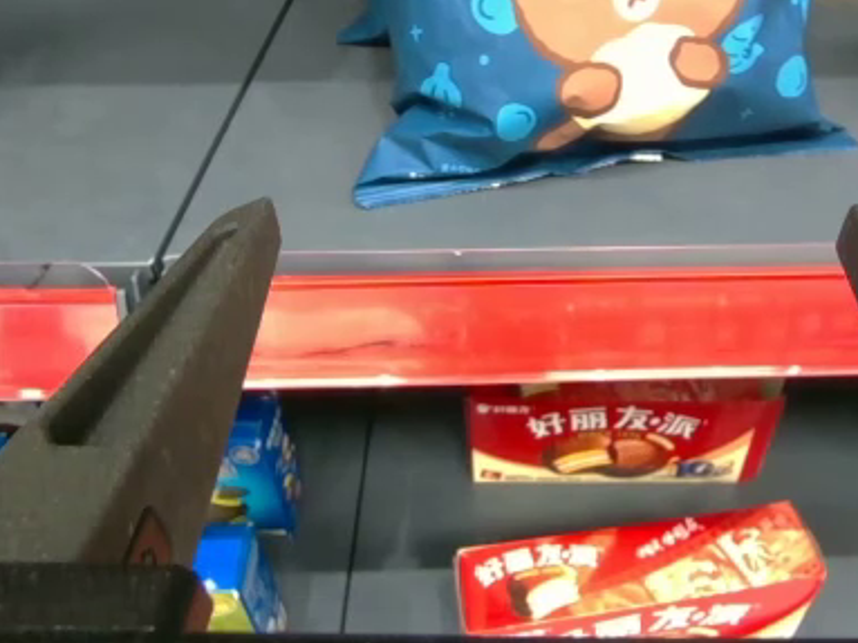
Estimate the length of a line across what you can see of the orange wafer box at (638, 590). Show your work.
Physical span ≈ 24.1 cm
Edge pixels: (461, 616), (822, 564)
Apparent span = √((822 - 461)² + (616 - 564)²) = 365 px
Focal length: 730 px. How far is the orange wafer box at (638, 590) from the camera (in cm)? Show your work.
Distance = focal length · physical span / apparent span = 730 · 24.1 / 365 = 48.2 cm
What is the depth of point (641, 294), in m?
0.258
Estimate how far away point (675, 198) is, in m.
0.278
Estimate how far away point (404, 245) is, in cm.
25.6
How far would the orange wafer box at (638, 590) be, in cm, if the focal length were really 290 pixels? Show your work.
Distance = focal length · physical span / apparent span = 290 · 24.1 / 365 = 19.1 cm
